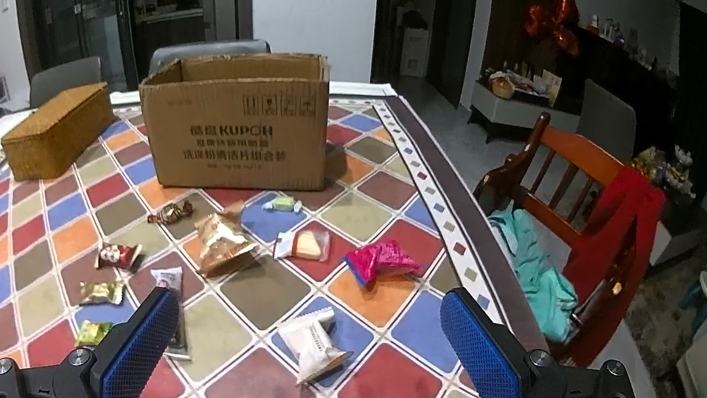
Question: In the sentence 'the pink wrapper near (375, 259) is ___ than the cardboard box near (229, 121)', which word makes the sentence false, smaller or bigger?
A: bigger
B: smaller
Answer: A: bigger

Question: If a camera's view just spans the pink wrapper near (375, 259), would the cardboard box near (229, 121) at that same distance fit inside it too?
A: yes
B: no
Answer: B: no

